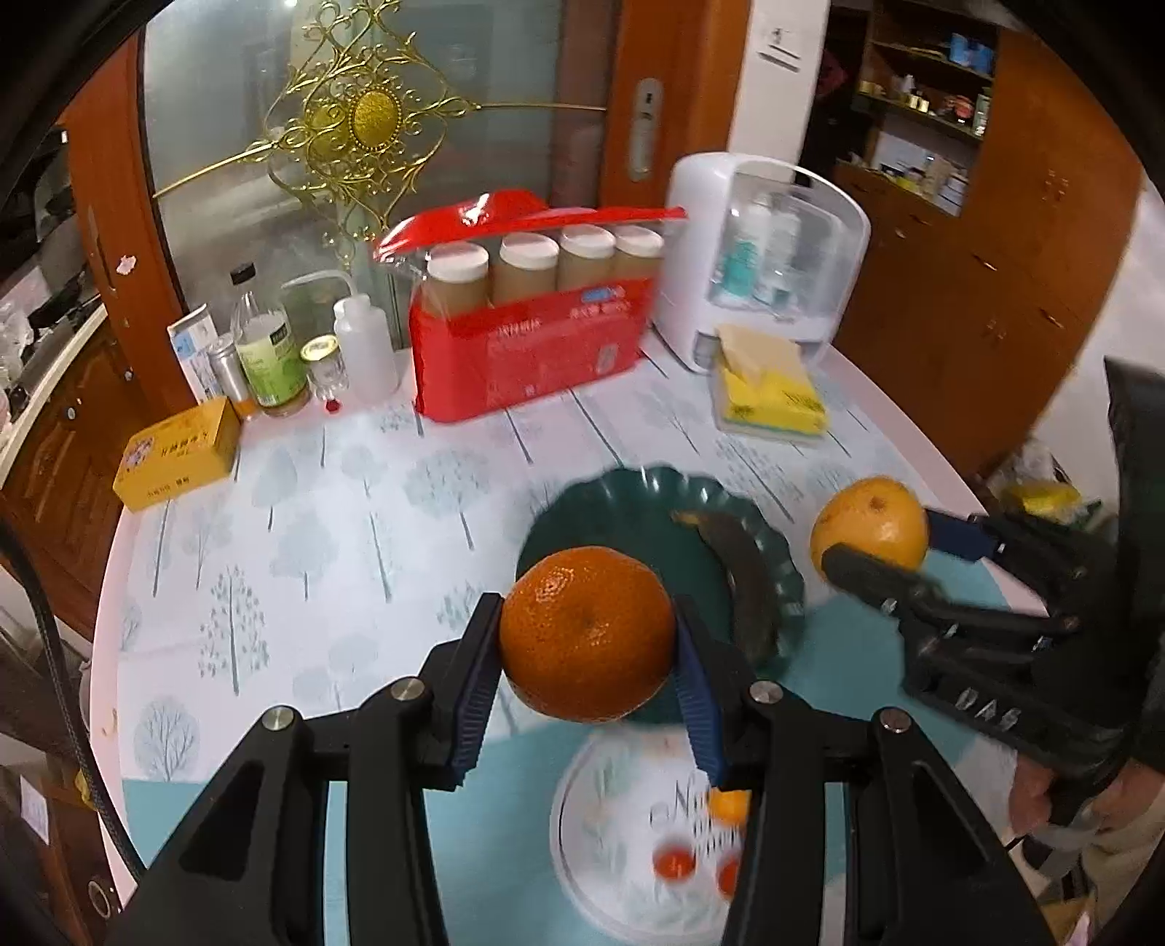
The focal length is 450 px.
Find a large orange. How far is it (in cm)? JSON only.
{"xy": [588, 625], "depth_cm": 9.9}
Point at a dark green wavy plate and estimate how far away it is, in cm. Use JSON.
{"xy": [620, 510], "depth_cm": 40.7}
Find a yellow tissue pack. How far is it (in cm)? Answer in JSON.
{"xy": [762, 388], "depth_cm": 47.2}
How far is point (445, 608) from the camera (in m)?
0.343
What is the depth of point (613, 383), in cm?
54.9
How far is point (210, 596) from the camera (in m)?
0.312
